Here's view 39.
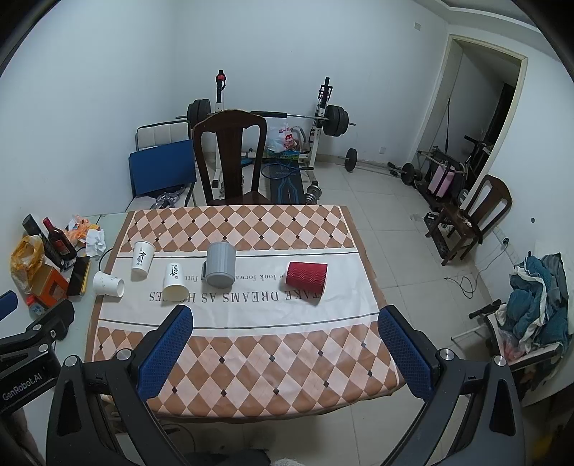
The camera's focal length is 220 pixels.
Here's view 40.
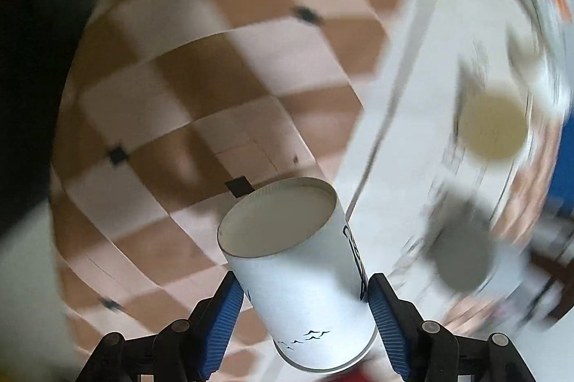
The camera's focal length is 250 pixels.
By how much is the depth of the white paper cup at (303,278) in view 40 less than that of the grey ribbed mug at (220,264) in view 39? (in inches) 18.5
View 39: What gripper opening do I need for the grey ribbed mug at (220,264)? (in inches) 3.4
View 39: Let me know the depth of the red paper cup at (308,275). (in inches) 22.8
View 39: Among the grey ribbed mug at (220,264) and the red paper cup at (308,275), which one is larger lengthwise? grey ribbed mug
